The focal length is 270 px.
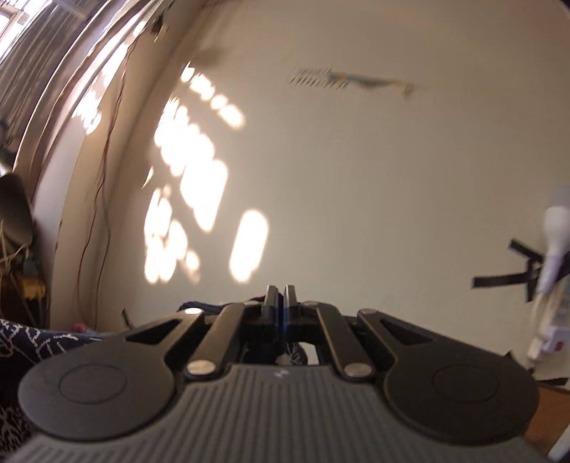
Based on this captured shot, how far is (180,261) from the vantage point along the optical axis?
612 mm

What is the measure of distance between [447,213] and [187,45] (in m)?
0.909

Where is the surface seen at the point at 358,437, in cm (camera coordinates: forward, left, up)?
(3.7, -1.4, -3.8)

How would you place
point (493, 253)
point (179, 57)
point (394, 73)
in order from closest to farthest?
1. point (493, 253)
2. point (394, 73)
3. point (179, 57)

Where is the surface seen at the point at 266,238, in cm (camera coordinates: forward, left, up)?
(53.4, 3.0, -1.1)

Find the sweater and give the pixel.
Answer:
(25, 338)

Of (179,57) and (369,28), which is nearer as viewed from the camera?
(369,28)

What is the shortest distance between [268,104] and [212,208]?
0.921 ft

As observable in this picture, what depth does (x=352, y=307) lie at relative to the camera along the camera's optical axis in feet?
1.470

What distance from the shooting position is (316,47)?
1.839ft

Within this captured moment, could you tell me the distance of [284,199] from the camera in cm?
53.0

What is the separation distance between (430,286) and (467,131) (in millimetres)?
311

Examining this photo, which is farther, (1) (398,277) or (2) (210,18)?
(2) (210,18)

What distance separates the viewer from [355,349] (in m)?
0.064

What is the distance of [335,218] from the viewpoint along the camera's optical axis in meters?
0.486

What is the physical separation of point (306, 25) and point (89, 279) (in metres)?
0.971

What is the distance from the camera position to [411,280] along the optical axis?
1.361ft

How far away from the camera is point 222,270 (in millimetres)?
562
